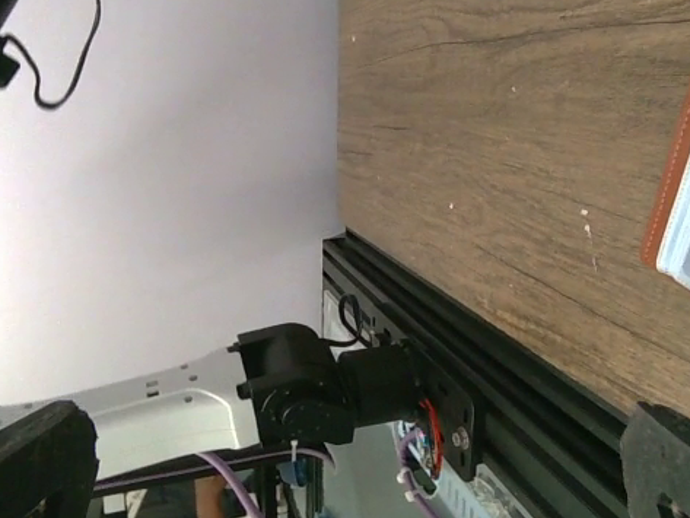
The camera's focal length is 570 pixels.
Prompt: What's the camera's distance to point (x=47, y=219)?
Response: Approx. 64.9 centimetres.

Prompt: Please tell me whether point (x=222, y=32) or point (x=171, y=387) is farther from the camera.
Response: Point (x=222, y=32).

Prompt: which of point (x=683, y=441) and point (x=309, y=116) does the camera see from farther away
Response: Point (x=309, y=116).

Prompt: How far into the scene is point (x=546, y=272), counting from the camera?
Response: Approx. 32.2 centimetres.

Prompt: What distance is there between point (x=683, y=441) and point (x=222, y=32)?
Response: Approx. 66.7 centimetres.

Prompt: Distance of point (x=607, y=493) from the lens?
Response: Approx. 29.0 centimetres.

